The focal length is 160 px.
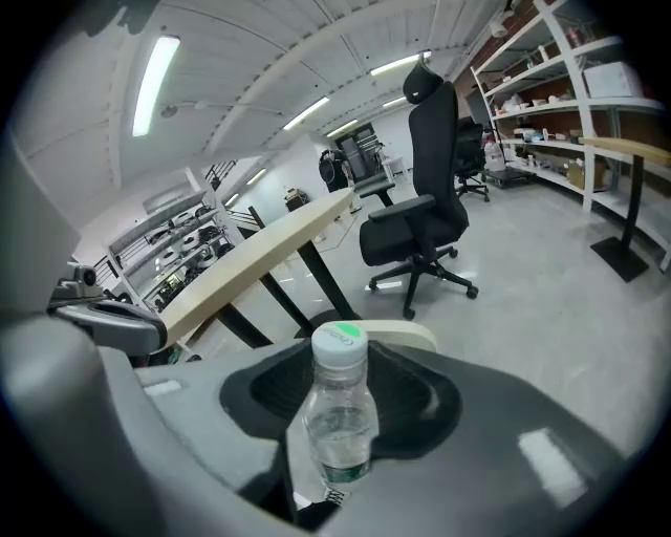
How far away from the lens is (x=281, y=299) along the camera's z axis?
905mm

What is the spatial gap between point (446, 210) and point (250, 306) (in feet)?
7.085

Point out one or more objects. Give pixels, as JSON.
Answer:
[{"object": "clear bottle", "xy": [338, 421]}]

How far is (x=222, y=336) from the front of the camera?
1.533 m

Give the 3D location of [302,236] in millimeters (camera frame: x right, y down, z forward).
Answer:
(-60, -48, 238)

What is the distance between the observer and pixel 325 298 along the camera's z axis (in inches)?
51.45

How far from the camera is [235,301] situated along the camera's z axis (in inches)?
87.65

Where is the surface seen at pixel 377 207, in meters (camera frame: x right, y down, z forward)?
(0.705, -1.163, 2.900)

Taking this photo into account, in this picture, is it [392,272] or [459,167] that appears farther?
[459,167]

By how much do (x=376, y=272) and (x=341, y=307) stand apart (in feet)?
2.000

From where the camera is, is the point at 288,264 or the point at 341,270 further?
the point at 288,264

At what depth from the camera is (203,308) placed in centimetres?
16.7

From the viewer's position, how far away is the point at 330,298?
28.23 inches

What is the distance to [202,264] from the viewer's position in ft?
6.694

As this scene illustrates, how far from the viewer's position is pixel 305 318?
101.8 cm

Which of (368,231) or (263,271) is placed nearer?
(263,271)

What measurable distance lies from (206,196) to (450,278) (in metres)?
3.596

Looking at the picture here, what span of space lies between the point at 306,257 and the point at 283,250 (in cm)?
39.9
